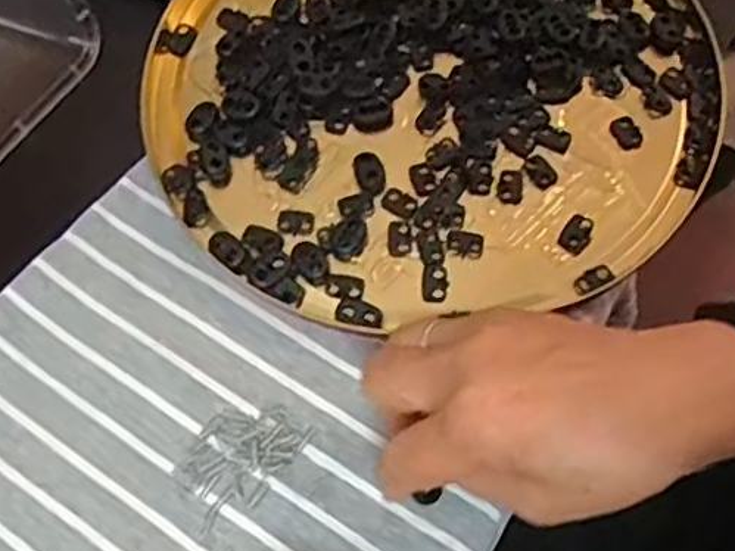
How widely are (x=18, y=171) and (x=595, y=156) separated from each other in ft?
1.52

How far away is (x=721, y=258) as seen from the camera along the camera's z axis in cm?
133.5

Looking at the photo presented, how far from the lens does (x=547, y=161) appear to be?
42.3 centimetres

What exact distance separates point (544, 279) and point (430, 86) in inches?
4.90

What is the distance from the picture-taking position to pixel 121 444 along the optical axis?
1.234ft

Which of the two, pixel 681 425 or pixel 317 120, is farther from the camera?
pixel 317 120

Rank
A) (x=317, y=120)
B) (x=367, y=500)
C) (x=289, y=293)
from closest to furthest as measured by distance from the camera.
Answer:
(x=367, y=500), (x=289, y=293), (x=317, y=120)

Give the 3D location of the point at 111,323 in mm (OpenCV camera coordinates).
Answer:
(-121, 23, 405)

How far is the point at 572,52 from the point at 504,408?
242mm

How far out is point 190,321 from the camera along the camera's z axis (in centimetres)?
40.3

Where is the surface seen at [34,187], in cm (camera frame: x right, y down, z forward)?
(-26.4, -7.0, 68.1)

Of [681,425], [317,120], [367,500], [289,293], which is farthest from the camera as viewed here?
[317,120]

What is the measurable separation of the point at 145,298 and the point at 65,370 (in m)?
0.05

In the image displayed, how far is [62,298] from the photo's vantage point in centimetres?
41.2

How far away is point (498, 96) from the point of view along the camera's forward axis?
44.1 centimetres

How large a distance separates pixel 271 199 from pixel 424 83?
10.3 centimetres

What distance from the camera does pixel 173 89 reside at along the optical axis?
18.20 inches

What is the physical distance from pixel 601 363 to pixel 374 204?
0.16m

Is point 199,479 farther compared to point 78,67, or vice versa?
point 78,67

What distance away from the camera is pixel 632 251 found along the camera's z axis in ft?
1.30

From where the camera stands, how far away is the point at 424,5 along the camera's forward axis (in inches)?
18.29

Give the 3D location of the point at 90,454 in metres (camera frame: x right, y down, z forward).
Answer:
(-0.121, 0.079, 0.376)

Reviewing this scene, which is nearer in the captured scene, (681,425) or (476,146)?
(681,425)
